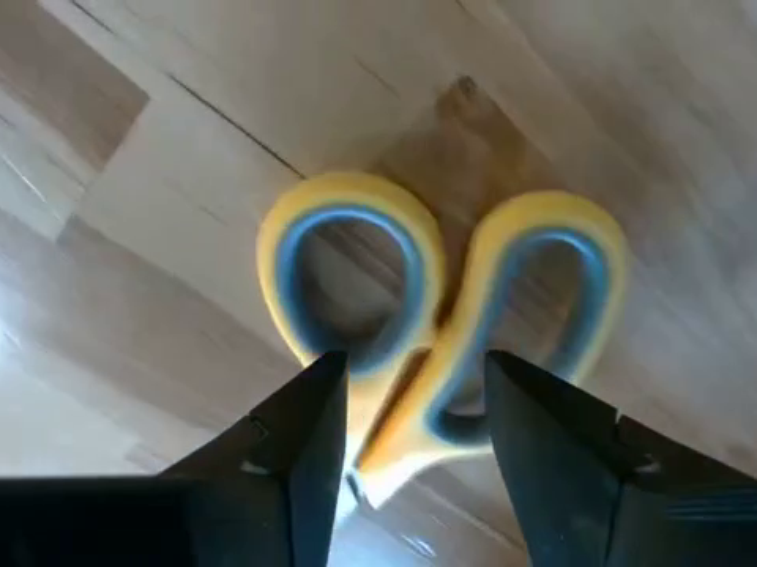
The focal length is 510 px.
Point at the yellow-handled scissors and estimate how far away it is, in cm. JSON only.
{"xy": [423, 435], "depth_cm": 12.6}
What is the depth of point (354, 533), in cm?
16.5
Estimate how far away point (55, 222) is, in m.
0.114
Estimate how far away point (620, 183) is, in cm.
10.2
